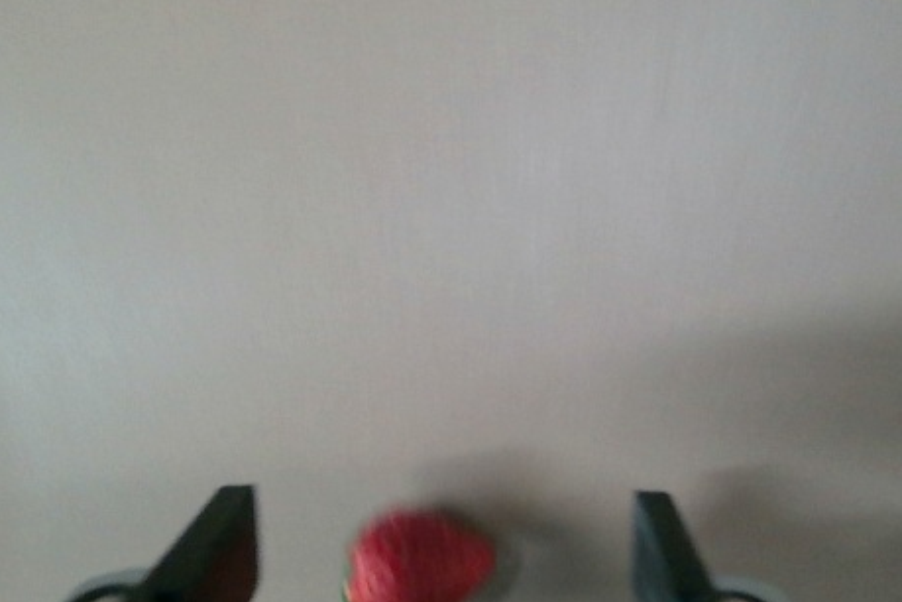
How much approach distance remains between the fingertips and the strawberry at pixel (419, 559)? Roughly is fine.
2 centimeters
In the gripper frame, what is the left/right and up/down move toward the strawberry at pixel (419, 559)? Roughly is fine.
left by 1 centimeter, down by 2 centimeters
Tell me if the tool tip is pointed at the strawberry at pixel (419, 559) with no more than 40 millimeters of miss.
yes
